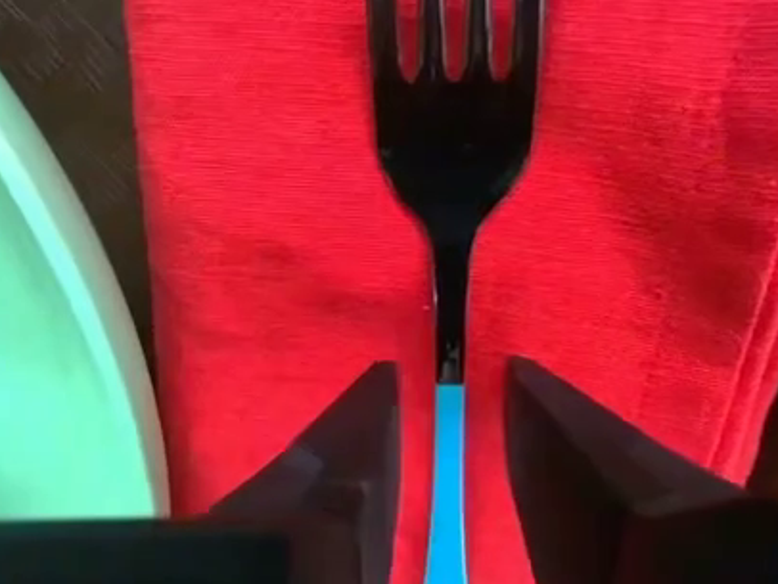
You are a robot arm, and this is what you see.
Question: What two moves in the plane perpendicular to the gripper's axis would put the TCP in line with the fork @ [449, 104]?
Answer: The gripper should go 0.1cm to the left and 4.7cm up.

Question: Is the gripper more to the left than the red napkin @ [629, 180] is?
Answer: yes

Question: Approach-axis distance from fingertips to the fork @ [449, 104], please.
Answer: 0.7cm from the fingertips.

